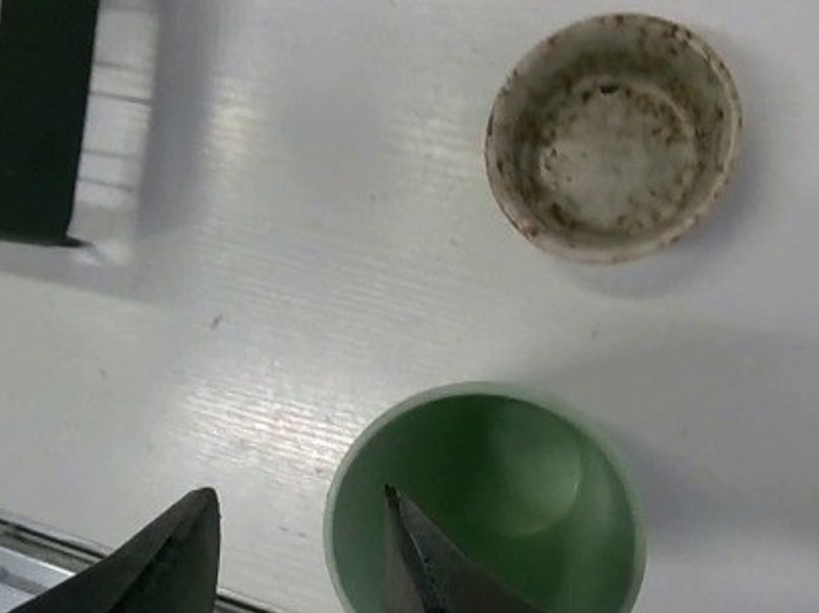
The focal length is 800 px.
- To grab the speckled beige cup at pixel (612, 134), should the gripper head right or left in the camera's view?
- Right.
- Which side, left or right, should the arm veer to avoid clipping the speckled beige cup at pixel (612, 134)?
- Left.
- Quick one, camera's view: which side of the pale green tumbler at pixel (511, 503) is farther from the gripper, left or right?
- Right.
